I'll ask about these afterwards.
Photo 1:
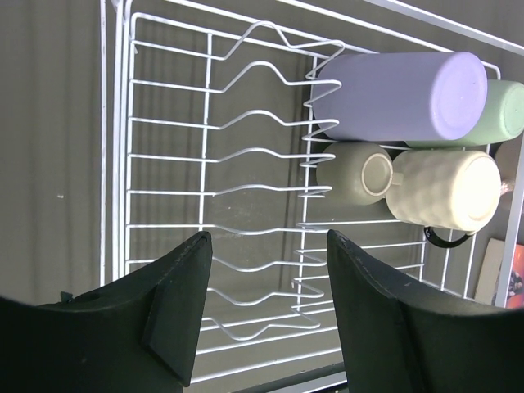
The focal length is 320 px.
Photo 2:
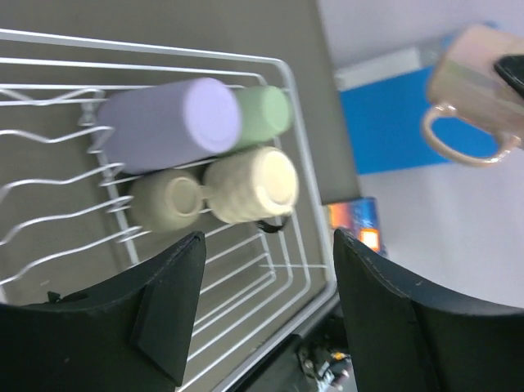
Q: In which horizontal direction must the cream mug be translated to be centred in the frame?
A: Left
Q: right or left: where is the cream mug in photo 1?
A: Right
